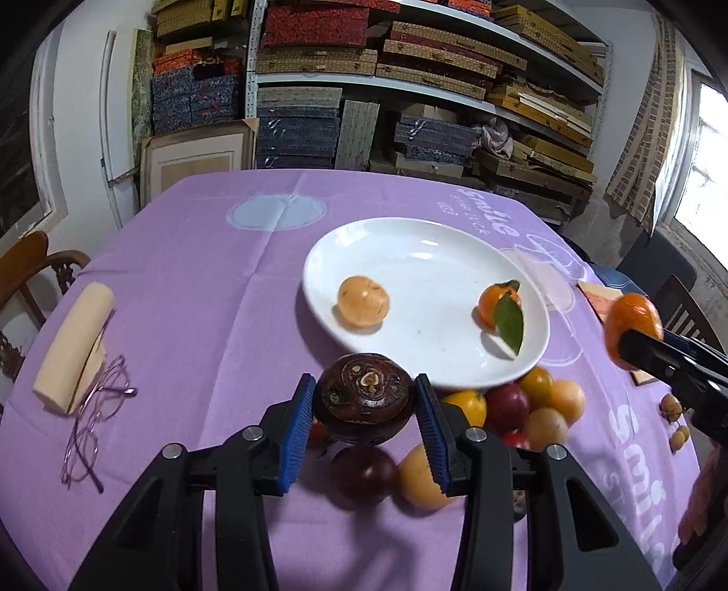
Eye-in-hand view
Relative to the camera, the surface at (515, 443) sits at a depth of 0.163 m.
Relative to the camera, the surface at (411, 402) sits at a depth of 0.110 m.
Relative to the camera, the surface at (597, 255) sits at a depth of 1.254 m.
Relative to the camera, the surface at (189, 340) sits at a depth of 0.219 m.
